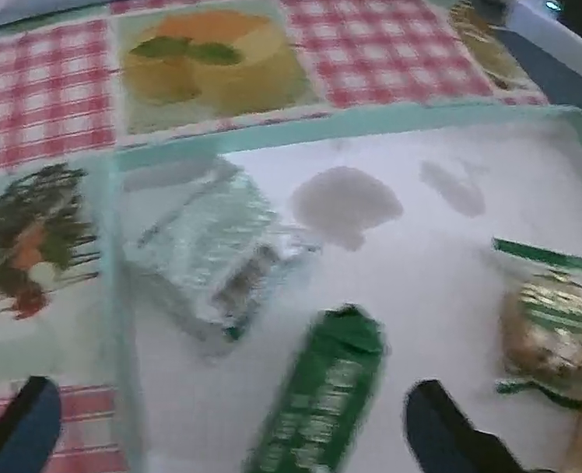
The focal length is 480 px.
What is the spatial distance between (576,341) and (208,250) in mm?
183

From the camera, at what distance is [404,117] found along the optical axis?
0.247 m

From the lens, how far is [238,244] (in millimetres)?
195

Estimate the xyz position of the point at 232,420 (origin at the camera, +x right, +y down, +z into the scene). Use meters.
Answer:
(-0.023, 0.078, 0.190)

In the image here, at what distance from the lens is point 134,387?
0.190m

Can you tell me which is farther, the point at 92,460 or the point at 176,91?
the point at 176,91

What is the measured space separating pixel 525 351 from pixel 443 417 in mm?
139

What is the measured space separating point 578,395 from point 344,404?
0.142m

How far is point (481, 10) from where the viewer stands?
1.178 ft

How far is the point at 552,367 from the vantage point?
0.642 ft

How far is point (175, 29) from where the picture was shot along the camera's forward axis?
0.299 m

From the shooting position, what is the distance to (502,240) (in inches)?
9.23

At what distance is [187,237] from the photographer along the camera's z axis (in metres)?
0.196

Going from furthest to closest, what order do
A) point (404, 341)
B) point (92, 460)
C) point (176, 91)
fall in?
point (176, 91) → point (404, 341) → point (92, 460)

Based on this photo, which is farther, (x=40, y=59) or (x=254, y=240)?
(x=40, y=59)

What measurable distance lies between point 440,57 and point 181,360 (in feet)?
0.877

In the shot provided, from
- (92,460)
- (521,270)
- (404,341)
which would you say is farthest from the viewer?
(521,270)

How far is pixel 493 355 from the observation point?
0.710 feet

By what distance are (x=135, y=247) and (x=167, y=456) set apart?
0.296 ft

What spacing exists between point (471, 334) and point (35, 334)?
20.9 centimetres

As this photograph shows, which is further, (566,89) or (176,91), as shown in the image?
(566,89)

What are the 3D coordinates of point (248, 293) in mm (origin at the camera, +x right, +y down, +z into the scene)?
(-17, 23, 188)

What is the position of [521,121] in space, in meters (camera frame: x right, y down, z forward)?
(0.148, -0.072, 0.273)
